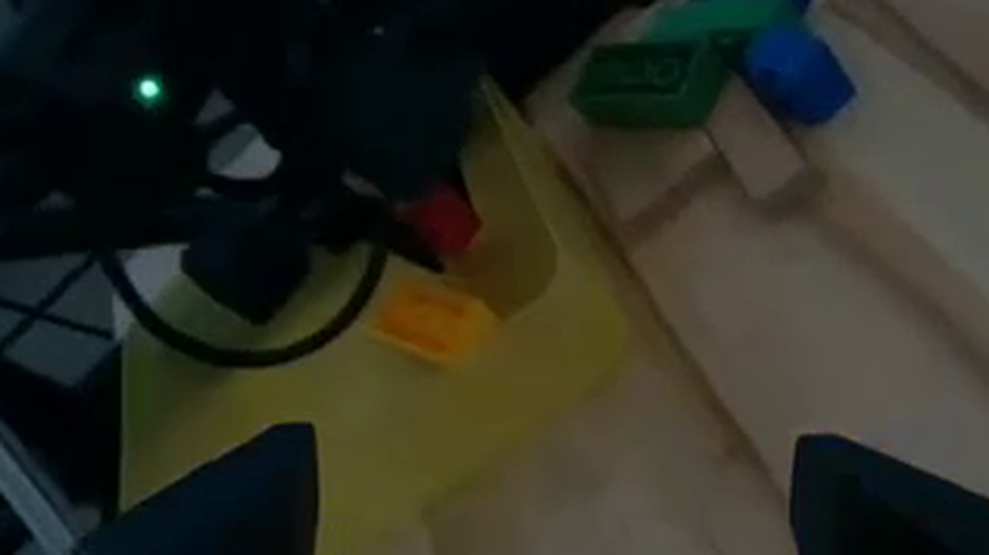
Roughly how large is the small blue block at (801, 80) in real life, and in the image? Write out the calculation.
True span ~ 4.6 cm
Edges: (756, 35), (835, 115)
Apparent span = sqrt((835 - 756)**2 + (115 - 35)**2) = 112 px
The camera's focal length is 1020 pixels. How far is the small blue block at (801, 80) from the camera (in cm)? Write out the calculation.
Depth = focal length * true span / apparent span = 1020 * 4.6 / 112 = 41.9 cm
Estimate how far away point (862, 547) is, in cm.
9.1
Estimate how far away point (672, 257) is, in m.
0.43
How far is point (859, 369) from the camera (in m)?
0.35
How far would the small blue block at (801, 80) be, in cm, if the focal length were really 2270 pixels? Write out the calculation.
Depth = focal length * true span / apparent span = 2270 * 4.6 / 112 = 93.2 cm
